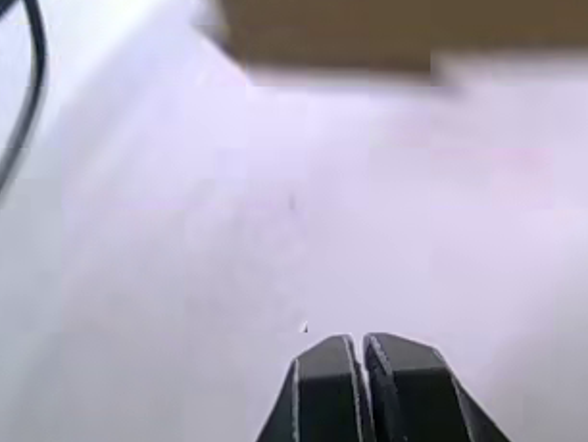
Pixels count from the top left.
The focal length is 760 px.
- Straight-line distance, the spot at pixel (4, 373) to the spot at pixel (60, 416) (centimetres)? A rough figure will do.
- 5 cm
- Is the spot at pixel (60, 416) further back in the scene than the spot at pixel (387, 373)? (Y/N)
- Y
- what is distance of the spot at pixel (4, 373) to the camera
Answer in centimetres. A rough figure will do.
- 28 cm
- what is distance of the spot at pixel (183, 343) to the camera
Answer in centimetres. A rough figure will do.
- 23 cm
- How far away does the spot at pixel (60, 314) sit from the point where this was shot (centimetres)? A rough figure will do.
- 28 cm
